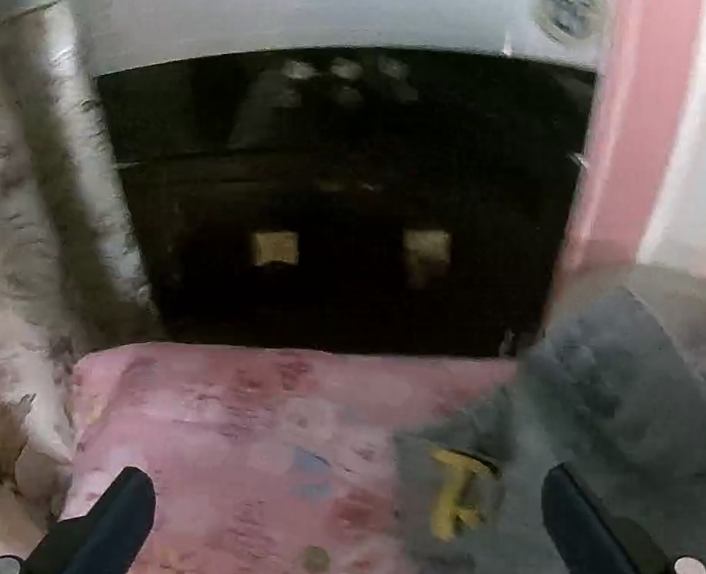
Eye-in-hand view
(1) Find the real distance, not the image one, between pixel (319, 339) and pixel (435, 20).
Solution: About 334 mm.
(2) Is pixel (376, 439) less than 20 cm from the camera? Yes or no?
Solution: No.
